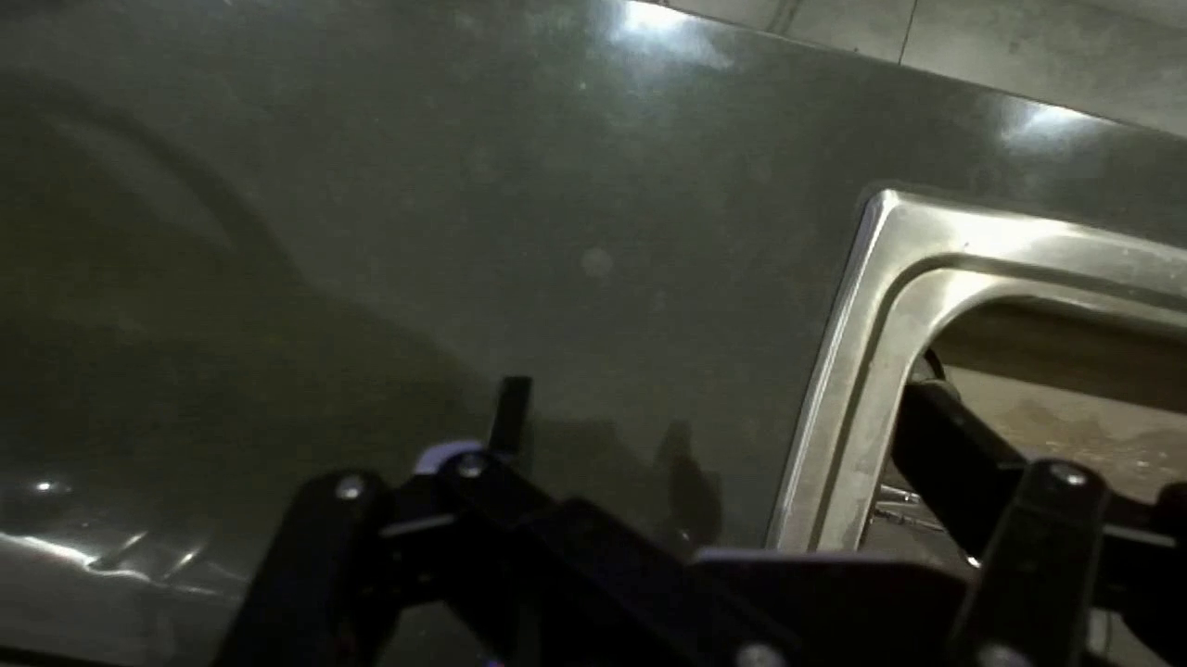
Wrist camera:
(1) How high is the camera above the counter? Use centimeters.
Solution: 29.3 cm
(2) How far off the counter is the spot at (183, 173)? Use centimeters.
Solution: 0.0 cm
